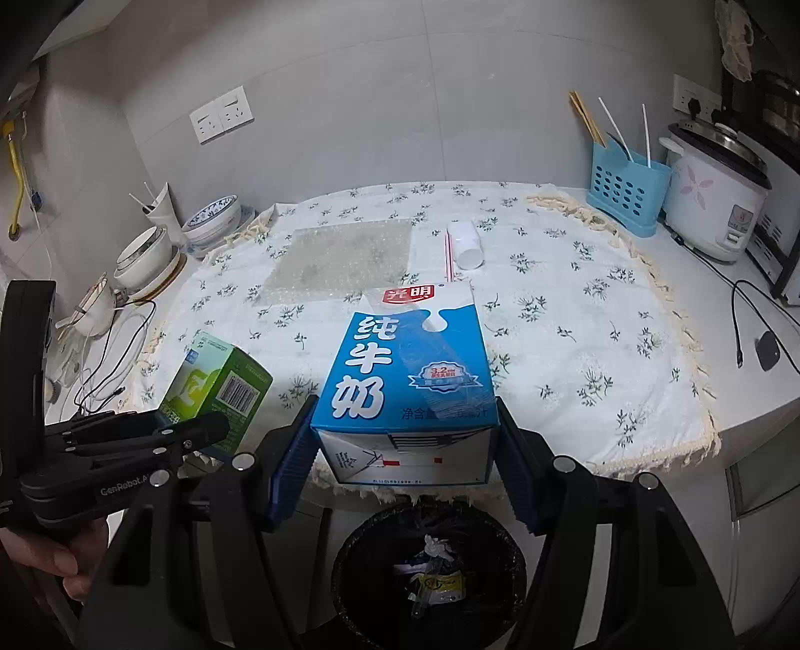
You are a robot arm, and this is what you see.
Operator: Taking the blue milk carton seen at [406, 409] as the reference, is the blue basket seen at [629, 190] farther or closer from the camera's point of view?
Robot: farther
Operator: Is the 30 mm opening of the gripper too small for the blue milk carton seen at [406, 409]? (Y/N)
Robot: Y
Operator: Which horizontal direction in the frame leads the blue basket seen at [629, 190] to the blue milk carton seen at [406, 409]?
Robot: left
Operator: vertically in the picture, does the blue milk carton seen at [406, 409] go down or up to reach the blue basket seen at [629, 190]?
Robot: up
